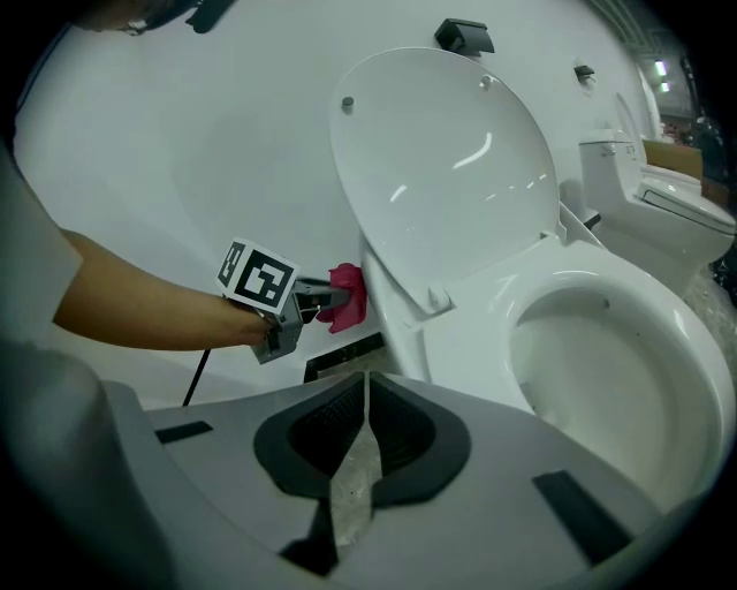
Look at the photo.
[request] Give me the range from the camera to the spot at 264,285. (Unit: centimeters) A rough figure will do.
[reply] 18
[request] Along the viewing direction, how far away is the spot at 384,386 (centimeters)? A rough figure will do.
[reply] 9
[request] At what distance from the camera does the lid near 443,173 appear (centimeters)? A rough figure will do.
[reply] 20
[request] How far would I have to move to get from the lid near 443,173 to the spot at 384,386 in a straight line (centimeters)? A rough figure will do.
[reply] 26
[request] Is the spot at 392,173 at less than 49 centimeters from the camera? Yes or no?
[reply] yes
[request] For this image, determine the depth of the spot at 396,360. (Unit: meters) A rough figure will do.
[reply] 0.18
